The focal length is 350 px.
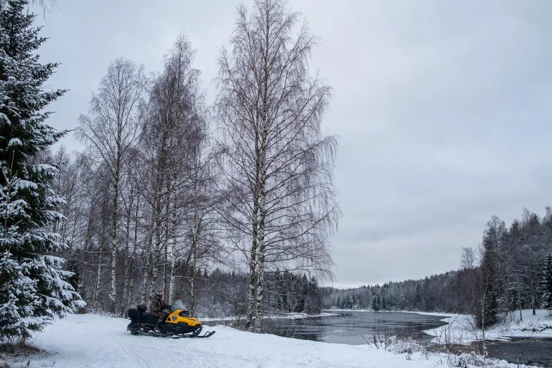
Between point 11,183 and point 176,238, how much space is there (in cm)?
1040

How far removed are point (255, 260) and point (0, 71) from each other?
27.6ft

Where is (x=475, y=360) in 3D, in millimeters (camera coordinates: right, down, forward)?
(4119, 3645, 7412)

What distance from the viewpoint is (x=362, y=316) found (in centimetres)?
7790

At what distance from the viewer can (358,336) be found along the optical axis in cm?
2599

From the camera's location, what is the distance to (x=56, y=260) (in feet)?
21.4

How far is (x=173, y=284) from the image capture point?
51.5 feet

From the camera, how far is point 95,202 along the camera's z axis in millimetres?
18962

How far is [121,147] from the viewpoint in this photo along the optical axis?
17734 millimetres

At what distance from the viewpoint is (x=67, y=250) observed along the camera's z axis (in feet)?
81.3

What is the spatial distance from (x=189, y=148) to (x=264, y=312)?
7.99 meters

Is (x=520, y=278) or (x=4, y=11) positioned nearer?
(x=4, y=11)

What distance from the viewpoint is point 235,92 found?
12.8m

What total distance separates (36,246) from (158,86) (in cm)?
1241

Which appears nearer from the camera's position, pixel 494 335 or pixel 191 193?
pixel 191 193

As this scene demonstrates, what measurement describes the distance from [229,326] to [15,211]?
32.4 ft

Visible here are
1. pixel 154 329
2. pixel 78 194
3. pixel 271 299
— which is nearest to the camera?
pixel 154 329

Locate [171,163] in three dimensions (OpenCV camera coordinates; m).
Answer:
(-4.67, -0.92, 15.54)

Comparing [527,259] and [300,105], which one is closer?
[300,105]

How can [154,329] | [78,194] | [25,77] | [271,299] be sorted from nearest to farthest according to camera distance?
[25,77] < [154,329] < [271,299] < [78,194]

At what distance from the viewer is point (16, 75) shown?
6465mm

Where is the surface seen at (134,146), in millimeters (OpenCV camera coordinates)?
(-6985, -1844, 17175)

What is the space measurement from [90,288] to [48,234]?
3047 cm
